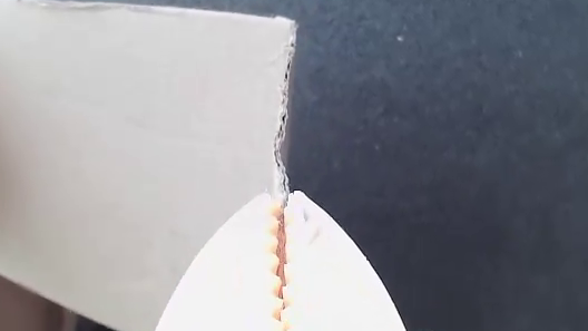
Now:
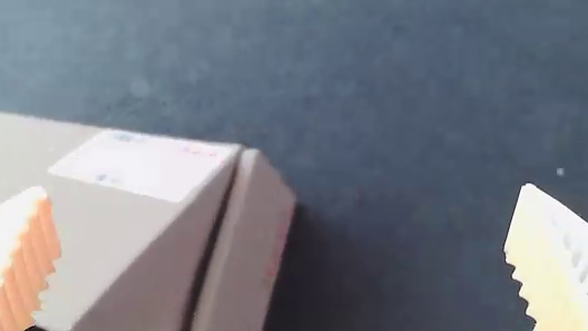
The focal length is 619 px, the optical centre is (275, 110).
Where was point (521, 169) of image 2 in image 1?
out of view
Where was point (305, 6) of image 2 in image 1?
[387, 84]
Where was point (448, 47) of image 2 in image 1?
[561, 168]
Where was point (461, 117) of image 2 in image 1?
[562, 265]
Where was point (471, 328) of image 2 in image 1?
out of view
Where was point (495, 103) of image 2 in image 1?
out of view
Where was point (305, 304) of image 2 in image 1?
out of view
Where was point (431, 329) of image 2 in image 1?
out of view
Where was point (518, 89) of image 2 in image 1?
out of view
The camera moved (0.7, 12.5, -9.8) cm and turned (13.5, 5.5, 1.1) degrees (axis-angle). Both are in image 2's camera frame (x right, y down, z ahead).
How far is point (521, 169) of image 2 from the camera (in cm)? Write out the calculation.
Same point in image 1: out of view, so can't triangulate
Depth ≈ 31.5 cm
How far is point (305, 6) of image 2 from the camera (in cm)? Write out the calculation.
Same point in image 1: (387, 84)
Lens distortion: small
With the camera's turn undone = (387, 84) rotated by (-13.5, -5.5, -1.1) degrees = (329, 229)
Parallax in y = 229 - 6 = 223 px
Pixels from centre = 229 - 110 = 119 px
Depth = (focal length × move down - pixels from centre × move ahead) / parallax = (619 × 12.5 - 119 × (-9.8)) / 223 = (7737.5 - (-1166.2)) / 223 = 8903.7 / 223 = 39.9 cm
